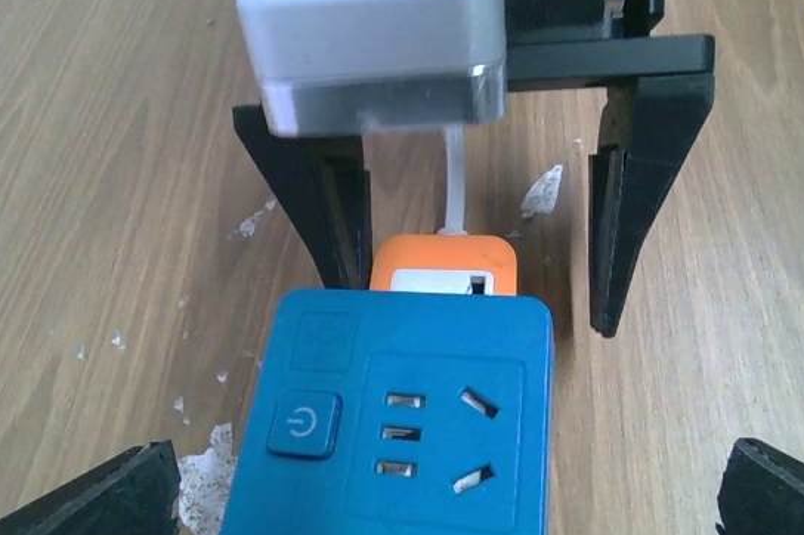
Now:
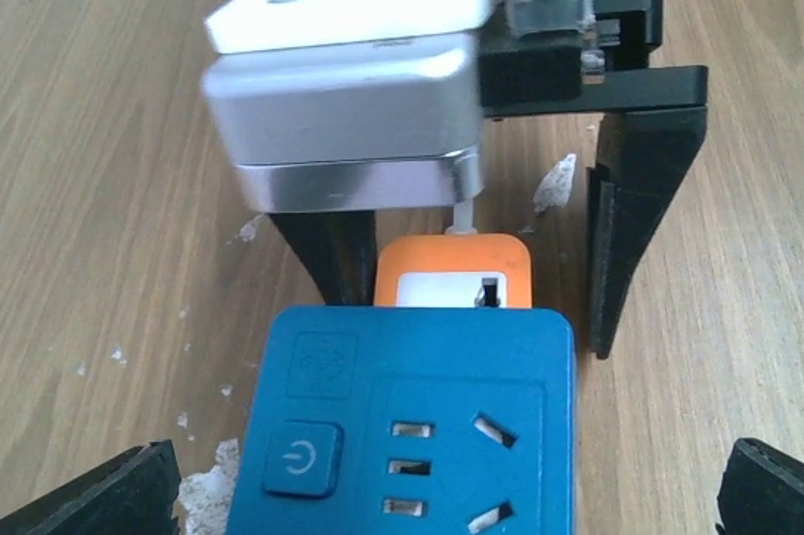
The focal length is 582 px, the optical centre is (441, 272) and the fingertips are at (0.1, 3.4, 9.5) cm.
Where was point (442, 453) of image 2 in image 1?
[431, 421]
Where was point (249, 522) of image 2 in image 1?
[253, 479]
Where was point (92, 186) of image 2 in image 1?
[96, 179]
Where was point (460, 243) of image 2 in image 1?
[451, 242]
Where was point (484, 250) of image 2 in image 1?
[473, 250]
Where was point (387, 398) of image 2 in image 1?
[383, 372]
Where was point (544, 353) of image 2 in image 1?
[526, 335]
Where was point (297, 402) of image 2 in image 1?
[301, 374]
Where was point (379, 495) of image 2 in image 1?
[373, 457]
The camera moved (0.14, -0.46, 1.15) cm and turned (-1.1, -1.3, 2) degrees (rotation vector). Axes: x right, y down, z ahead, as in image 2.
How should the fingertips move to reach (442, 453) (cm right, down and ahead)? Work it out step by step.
Same point in image 1: (431, 421)
Lens distortion: small
Without the rotation = (431, 421) rotated by (1.1, 1.3, -2) degrees = (449, 409)
Shift in y = 409 - 453 = -44 px
Pixels from centre = 409 - 272 = 137 px
Depth = (focal length * move down - pixels from centre * move ahead) / shift = (582 * (-0.46) - 137 * 1.15) / (-44) = (-267.72 - 157.55) / (-44) = -425.27 / (-44) = 9.7 cm
Right of the camera = (x - centre x) * depth / focal length = (442 - 441) * 9.7 / 582 = 0.0 cm
Down from the camera = (y - centre y) * depth / focal length = (453 - 272) * 9.7 / 582 = 3.0 cm
Offset = (right, down, depth) - fingertips = (0.0, 3.0, 9.7) - (0.1, 3.4, 9.5) = (-0.1, -0.4, 0.2) cm
Between the fingers? yes
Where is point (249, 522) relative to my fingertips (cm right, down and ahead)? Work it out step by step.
Same point in image 1: (253, 479)
Lens distortion: small
Without the rotation = (253, 479) rotated by (1.1, 1.3, -2) degrees = (276, 471)
Shift in y = 471 - 522 = -51 px
Pixels from centre = 471 - 272 = 199 px
Depth = (focal length * move down - pixels from centre * move ahead) / shift = (582 * (-0.46) - 199 * 1.15) / (-51) = (-267.72 - 228.85) / (-51) = -496.57 / (-51) = 9.7 cm
Right of the camera = (x - centre x) * depth / focal length = (249 - 441) * 9.7 / 582 = -3.2 cm
Down from the camera = (y - centre y) * depth / focal length = (522 - 272) * 9.7 / 582 = 4.2 cm
Offset = (right, down, depth) - fingertips = (-3.2, 4.2, 9.7) - (0.1, 3.4, 9.5) = (-3.3, 0.8, 0.2) cm
Between the fingers? maybe
